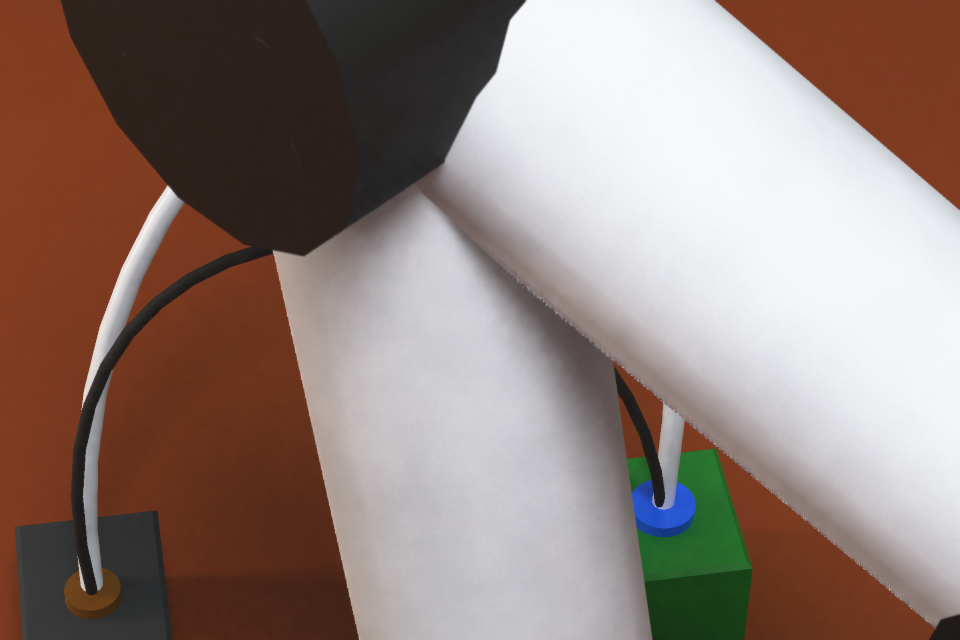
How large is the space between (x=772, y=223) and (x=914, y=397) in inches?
2.11

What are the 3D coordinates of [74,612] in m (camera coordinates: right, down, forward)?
(-0.148, 0.107, 1.063)

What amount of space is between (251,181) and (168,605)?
41.0 cm

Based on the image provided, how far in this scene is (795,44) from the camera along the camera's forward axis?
4.481ft

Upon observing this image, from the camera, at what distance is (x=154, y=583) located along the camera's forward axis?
1.075 m

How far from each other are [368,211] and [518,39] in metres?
0.053

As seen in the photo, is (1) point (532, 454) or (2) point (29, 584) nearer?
(1) point (532, 454)

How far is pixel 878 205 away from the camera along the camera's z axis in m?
0.691

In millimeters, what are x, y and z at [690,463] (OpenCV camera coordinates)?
(80, 55, 1107)

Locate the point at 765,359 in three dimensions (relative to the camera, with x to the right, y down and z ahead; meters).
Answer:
(0.067, 0.009, 0.685)

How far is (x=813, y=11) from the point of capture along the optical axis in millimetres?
1384

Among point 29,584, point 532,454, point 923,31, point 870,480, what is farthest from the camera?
point 923,31

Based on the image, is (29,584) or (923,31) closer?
(29,584)

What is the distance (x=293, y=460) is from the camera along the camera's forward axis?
3.852 feet

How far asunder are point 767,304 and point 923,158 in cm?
64.6

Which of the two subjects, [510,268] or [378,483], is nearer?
[510,268]

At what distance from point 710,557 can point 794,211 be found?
16.10 inches

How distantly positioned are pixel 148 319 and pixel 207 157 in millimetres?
246

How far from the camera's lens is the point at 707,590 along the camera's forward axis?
1077mm

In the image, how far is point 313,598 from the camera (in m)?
1.123

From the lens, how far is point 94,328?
1226mm

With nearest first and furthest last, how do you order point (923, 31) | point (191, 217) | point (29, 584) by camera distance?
point (29, 584), point (191, 217), point (923, 31)

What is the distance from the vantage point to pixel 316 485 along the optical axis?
116.5 centimetres
